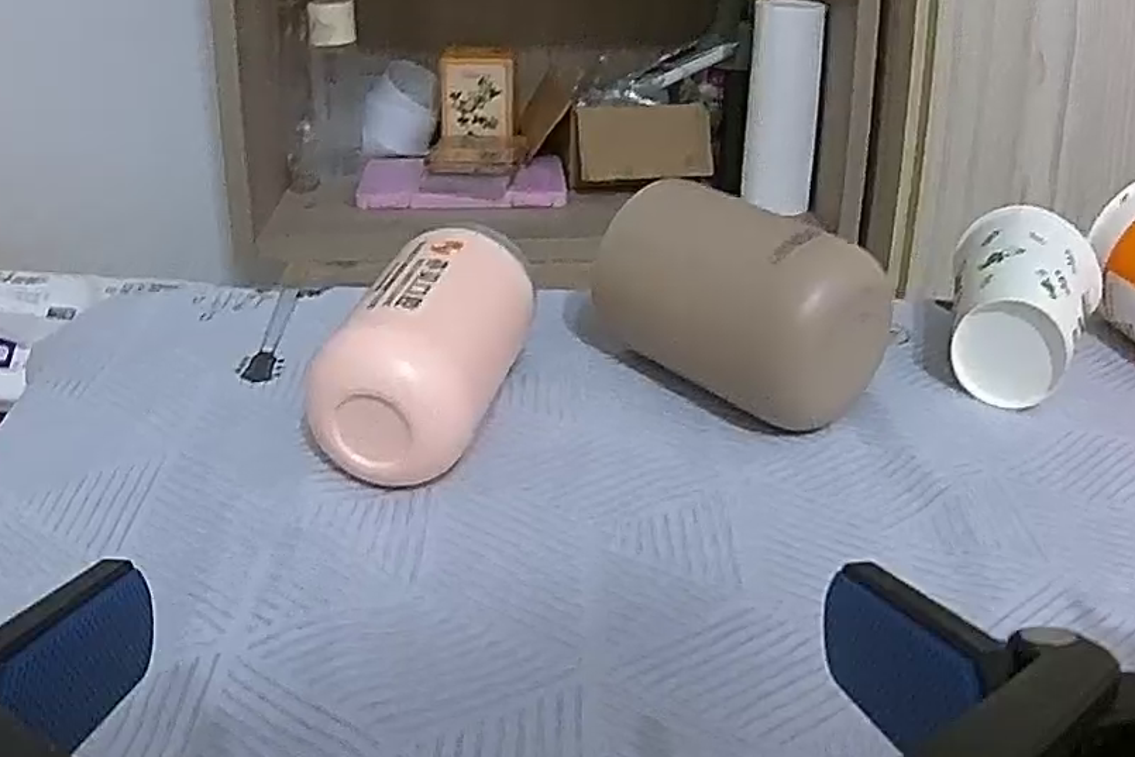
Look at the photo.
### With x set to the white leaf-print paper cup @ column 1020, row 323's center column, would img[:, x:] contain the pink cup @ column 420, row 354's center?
No.

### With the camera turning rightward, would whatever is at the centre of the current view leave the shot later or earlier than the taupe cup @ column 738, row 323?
Earlier.

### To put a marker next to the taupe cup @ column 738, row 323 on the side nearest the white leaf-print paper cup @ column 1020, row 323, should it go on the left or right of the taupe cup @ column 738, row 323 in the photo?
Right.

